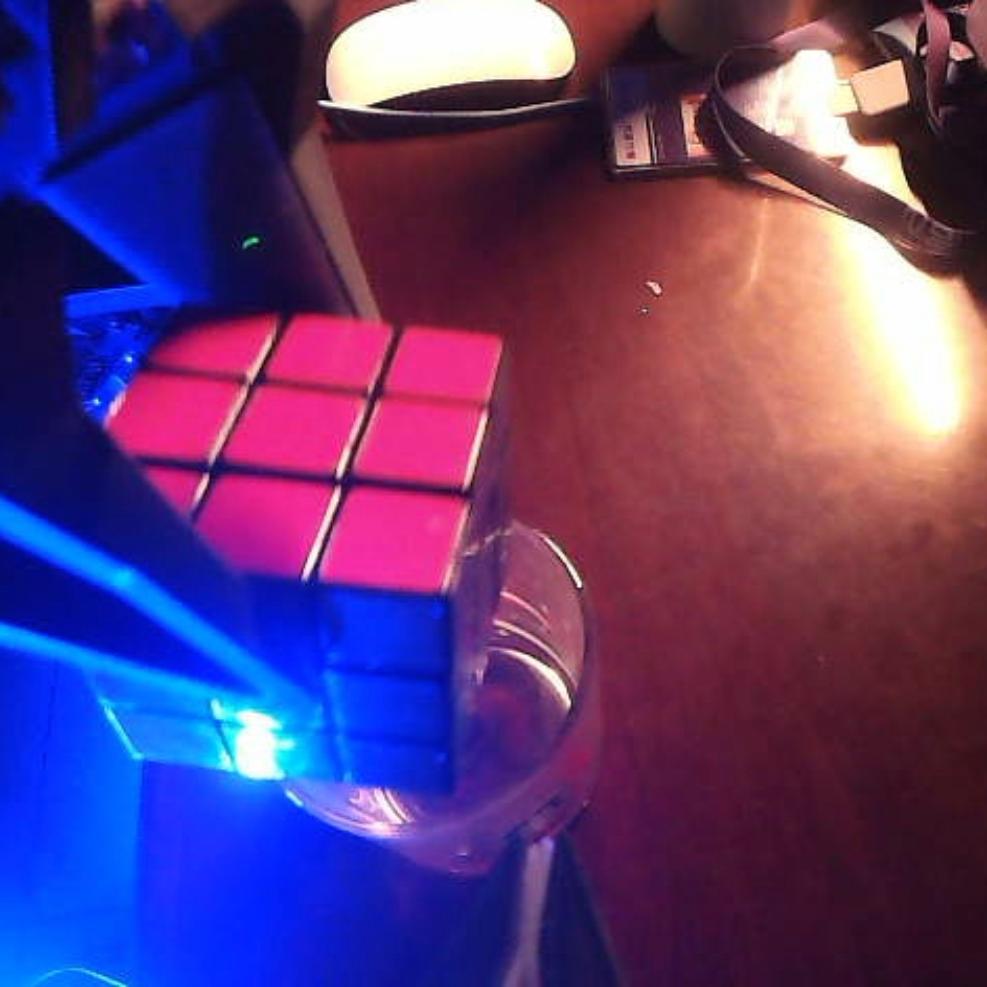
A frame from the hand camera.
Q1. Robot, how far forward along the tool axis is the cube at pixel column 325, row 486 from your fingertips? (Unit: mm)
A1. 57

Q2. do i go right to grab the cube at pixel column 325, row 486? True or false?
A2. false

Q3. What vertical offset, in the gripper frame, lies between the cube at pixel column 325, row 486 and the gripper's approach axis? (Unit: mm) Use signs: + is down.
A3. -7

